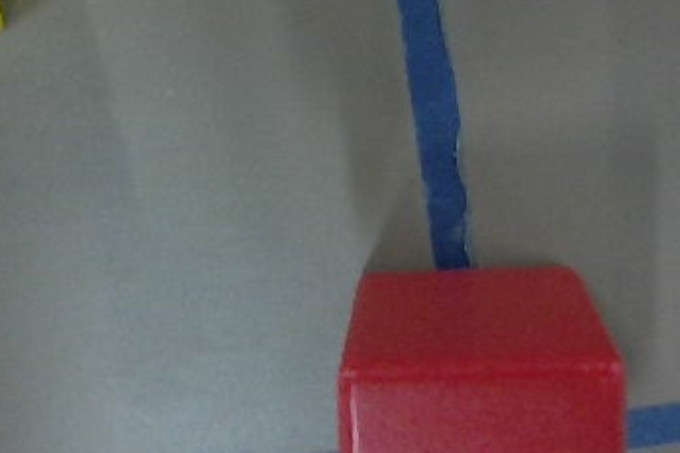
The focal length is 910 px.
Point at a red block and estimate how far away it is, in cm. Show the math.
Pixel: (483, 375)
Endpoints: (342, 444), (624, 438)
Size in pixels = sqrt((624 - 342)^2 + (444 - 438)^2) = 282 px
Real size ≈ 4.9 cm
Distance from the camera = focal length * real size / size in pixels = 910 * 4.9 / 282 = 15.8 cm
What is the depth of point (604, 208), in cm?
19.9
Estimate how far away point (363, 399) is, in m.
0.157
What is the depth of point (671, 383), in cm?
20.7
